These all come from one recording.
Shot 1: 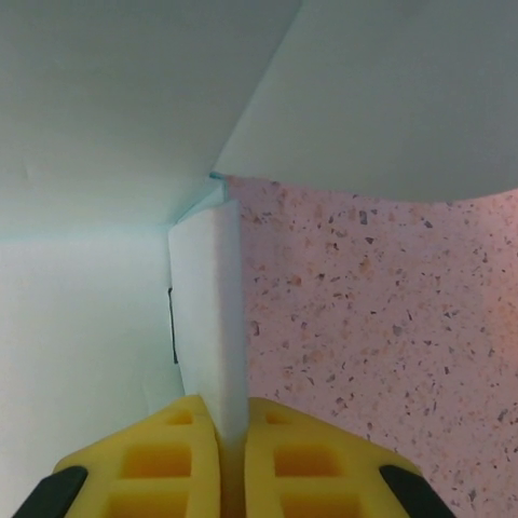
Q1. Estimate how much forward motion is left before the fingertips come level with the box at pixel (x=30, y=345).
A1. 0.012 metres.

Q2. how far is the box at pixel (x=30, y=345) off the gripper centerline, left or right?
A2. Left: 0.048 metres.

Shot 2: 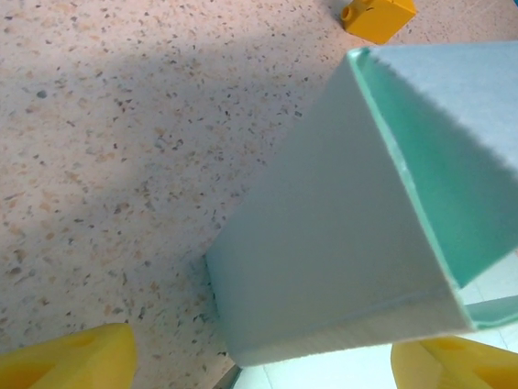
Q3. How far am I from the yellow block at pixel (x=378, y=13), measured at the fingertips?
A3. 0.234 metres.

